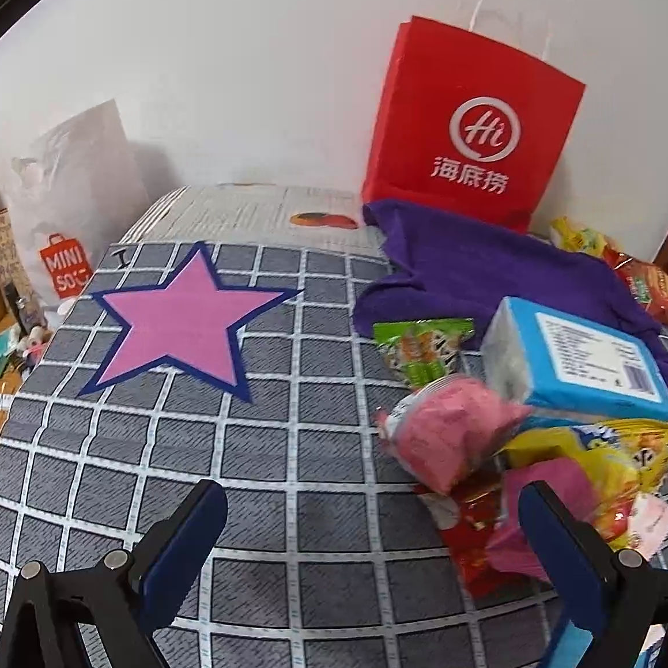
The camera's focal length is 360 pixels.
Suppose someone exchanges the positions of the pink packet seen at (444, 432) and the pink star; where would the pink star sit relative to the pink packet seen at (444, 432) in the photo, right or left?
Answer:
right
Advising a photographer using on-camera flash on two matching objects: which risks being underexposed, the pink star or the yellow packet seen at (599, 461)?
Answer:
the pink star
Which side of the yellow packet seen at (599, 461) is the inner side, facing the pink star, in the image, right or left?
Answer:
left
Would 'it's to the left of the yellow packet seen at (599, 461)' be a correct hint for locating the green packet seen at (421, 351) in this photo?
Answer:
yes
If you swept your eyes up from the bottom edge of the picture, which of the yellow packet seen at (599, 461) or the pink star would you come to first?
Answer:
the yellow packet
